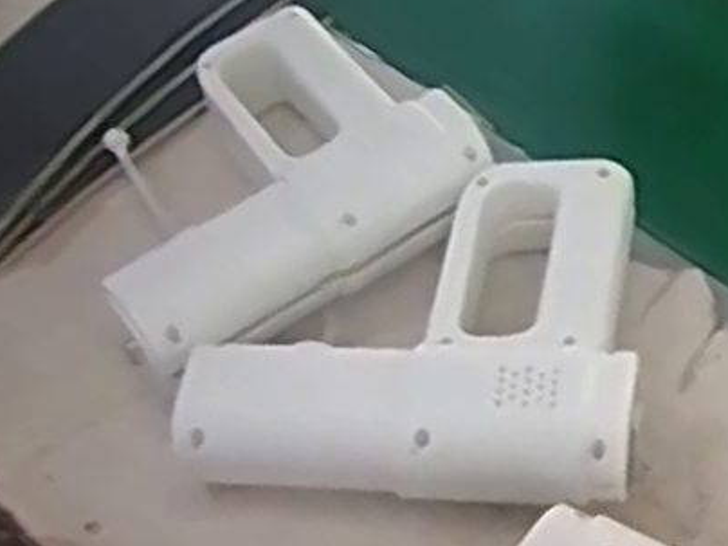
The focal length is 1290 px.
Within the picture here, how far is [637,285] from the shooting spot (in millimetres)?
671

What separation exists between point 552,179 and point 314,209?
0.125m

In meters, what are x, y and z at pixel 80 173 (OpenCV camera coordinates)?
(-0.163, -0.057, 0.757)

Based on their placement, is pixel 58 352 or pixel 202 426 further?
pixel 58 352

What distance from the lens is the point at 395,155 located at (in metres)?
0.687

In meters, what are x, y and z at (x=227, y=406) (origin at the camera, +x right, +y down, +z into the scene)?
(-0.061, 0.060, 0.591)

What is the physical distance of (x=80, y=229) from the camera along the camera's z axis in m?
0.776

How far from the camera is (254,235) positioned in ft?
2.188

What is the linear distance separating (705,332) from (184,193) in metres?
0.339

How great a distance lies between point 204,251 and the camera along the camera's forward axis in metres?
0.662

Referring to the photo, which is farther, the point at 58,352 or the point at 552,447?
the point at 58,352

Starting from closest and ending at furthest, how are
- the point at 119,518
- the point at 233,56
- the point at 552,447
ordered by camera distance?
the point at 552,447 < the point at 119,518 < the point at 233,56

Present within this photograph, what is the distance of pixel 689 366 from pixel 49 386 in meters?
0.325

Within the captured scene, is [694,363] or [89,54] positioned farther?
[89,54]

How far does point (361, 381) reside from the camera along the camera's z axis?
1.921ft

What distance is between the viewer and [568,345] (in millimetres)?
599

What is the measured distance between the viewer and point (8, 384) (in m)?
0.686

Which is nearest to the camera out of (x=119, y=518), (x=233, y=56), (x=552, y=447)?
(x=552, y=447)

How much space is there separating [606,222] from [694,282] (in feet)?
0.194

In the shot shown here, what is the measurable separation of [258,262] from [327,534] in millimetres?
148

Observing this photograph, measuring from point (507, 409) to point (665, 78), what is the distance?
0.662m

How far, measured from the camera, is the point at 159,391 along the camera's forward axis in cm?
63.2

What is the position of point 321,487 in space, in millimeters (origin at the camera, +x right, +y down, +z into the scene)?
(-19, 99, 601)
